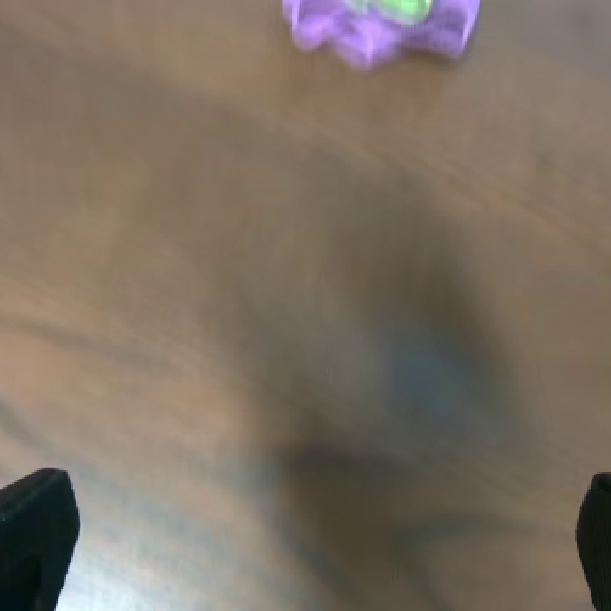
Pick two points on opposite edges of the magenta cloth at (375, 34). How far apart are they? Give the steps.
Real size ~ 14.0 cm
Edges: (292, 34), (469, 34)
Size in pixels = 469 - 292 = 177 px
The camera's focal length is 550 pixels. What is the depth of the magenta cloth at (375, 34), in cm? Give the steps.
Depth = focal length * real size / size in pixels = 550 * 14.0 / 177 = 43.5 cm
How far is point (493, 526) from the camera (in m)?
0.306
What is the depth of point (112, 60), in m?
0.391
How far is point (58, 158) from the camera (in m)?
0.353
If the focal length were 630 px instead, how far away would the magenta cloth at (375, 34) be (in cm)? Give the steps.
Depth = focal length * real size / size in pixels = 630 * 14.0 / 177 = 49.8 cm
